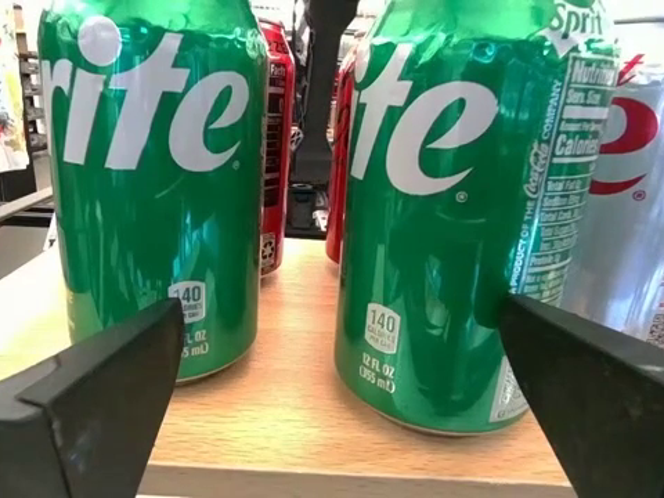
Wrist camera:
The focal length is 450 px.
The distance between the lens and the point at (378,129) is 12 cm.
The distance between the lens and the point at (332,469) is 13 cm.
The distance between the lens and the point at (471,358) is 13 cm.
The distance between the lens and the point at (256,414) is 15 cm.
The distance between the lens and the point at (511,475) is 13 cm.
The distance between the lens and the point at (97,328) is 14 cm.
